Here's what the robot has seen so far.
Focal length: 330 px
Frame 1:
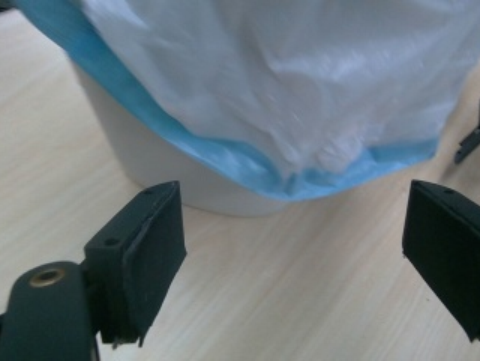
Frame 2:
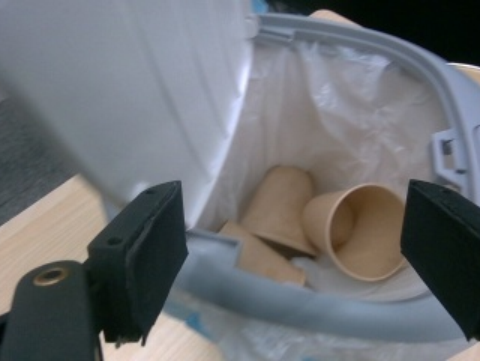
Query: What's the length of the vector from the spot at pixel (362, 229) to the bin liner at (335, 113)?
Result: 11.4 cm.
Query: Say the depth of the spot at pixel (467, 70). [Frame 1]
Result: 14.1 cm.
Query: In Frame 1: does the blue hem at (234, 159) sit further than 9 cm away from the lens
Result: Yes.
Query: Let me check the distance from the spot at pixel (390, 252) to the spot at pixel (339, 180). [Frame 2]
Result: 8.6 cm.
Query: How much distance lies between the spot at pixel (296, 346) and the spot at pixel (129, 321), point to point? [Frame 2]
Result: 8.4 cm.
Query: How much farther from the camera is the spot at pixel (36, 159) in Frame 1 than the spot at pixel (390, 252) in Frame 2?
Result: 4.6 cm.
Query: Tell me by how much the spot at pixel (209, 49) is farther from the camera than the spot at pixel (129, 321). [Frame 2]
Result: 10.1 cm.
